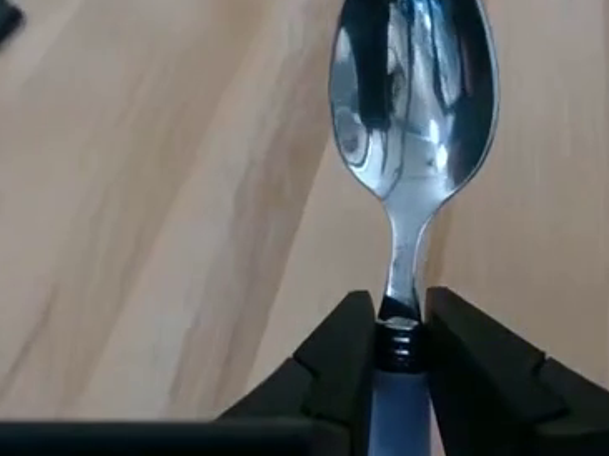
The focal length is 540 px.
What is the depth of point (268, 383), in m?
0.067
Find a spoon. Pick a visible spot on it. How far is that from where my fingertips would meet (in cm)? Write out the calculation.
Where the fingertips would meet: pixel (393, 308), depth: about 10.9 cm
Spoon: pixel (413, 67), depth: about 10.5 cm
Forward = object depth - fingertip depth = 10.5 - 10.9 = -0.4 cm
Right of the fingertips: about 0.4 cm
Down from the fingertips: about -4.8 cm
Total distance = sqrt(forward^2 + right^2 + down^2) = sqrt((-0.4)^2 + 0.4^2 + (-4.8)^2) = 4.8 cm
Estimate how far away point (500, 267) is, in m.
0.153
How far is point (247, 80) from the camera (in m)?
0.204
